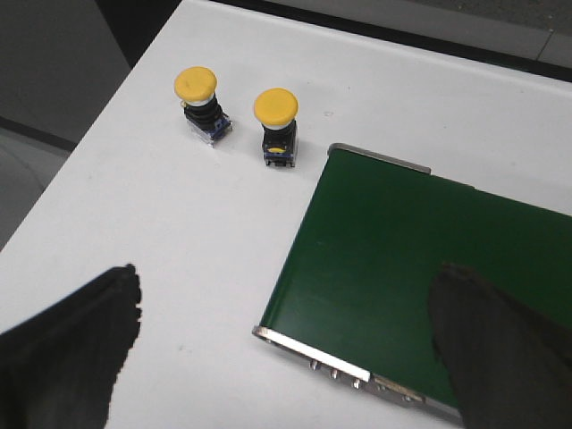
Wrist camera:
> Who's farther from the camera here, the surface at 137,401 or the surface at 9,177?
The surface at 9,177
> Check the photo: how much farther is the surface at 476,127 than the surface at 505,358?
345 mm
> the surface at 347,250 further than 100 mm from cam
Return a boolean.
True
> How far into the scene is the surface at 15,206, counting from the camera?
1338 mm
